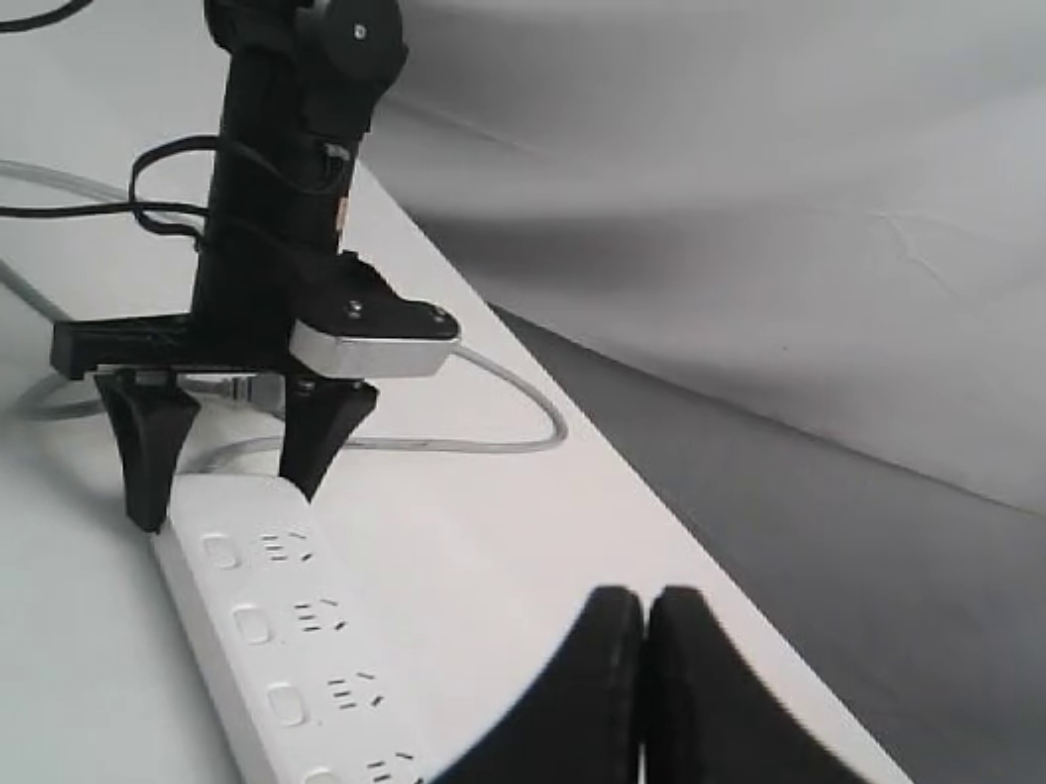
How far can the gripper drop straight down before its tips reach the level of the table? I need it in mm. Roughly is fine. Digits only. 284
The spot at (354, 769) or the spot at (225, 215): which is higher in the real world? spot at (225, 215)
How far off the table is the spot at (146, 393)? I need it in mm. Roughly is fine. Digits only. 80
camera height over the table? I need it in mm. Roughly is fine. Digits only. 359
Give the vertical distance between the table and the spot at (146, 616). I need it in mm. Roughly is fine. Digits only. 0
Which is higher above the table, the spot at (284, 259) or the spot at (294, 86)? spot at (294, 86)
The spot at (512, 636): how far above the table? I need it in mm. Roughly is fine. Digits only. 0
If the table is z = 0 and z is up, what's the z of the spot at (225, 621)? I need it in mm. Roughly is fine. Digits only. 29
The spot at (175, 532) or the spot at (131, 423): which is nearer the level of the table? spot at (175, 532)
